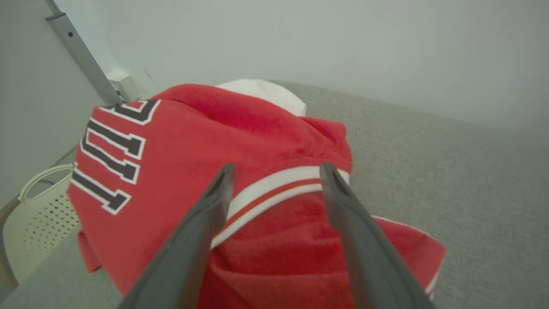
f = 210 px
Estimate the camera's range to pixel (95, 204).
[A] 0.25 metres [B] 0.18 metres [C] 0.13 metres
C
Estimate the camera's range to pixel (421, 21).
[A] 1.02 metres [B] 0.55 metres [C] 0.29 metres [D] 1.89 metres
C
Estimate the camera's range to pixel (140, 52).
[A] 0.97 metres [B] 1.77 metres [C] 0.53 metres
C
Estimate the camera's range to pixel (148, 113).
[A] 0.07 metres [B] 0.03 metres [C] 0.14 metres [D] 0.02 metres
C
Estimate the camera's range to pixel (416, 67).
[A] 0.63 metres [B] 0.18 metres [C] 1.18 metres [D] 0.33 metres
D
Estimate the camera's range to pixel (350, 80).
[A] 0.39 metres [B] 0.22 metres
A
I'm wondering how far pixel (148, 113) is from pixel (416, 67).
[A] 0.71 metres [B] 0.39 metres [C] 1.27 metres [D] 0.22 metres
B
